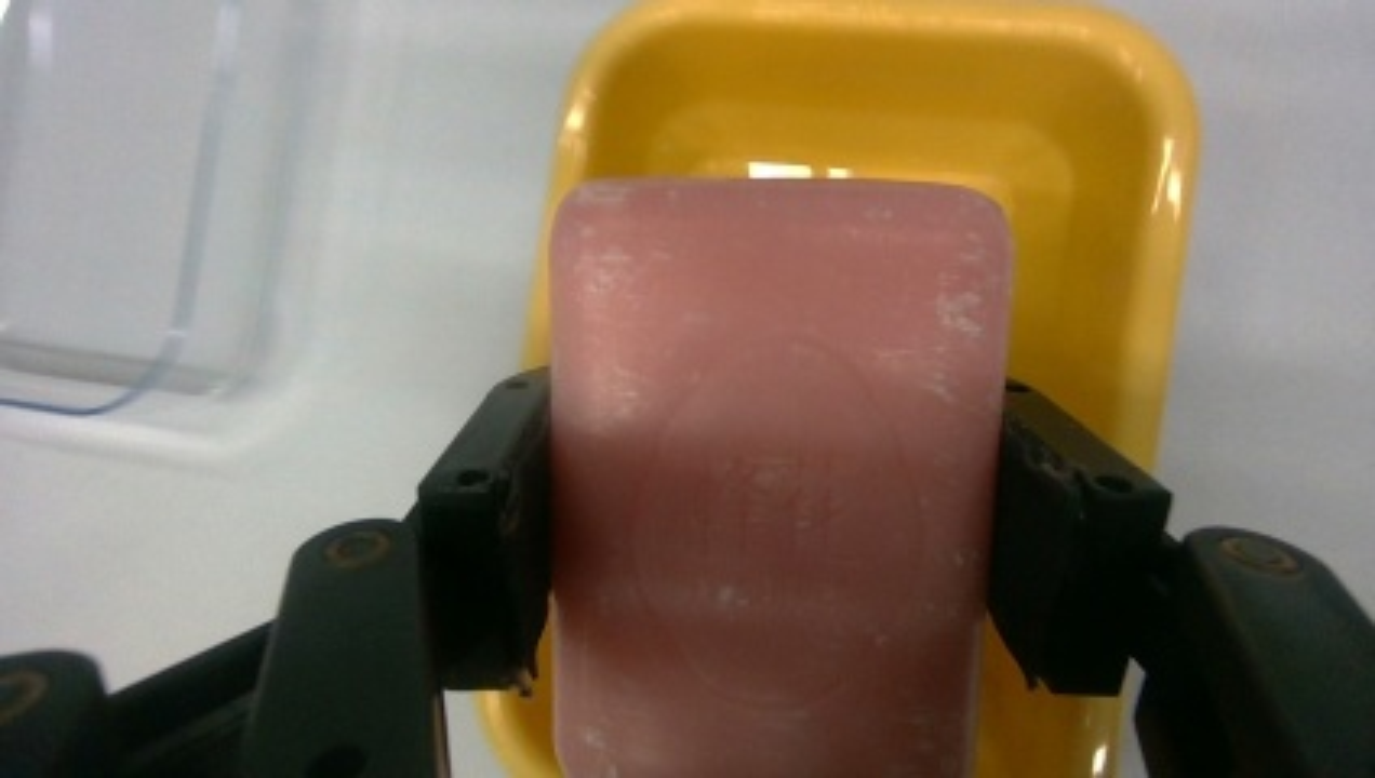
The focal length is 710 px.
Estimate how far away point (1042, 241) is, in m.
0.121
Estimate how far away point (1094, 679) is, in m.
0.069
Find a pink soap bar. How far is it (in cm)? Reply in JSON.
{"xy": [779, 309], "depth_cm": 6.7}
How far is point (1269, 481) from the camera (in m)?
0.125
